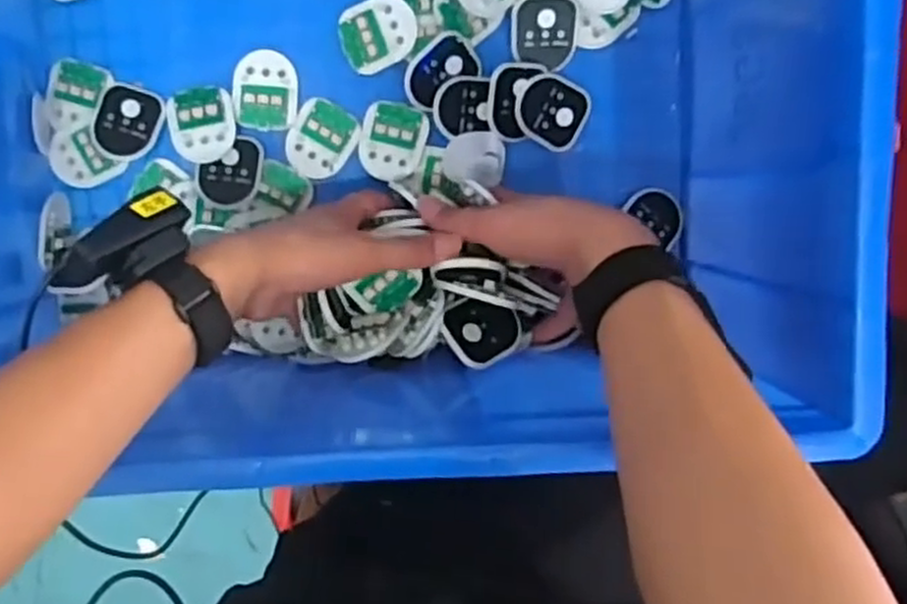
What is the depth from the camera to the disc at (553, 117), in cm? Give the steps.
Edges: (521, 93), (583, 128)
Real span parallel to the image plane: about 5.4 cm
Apparent span = sqrt((583 - 521)^2 + (128 - 93)^2) = 71 px
Focal length: about 780 px
Distance from the camera = focal length * real span / apparent span = 780 * 5.4 / 71 = 59.3 cm
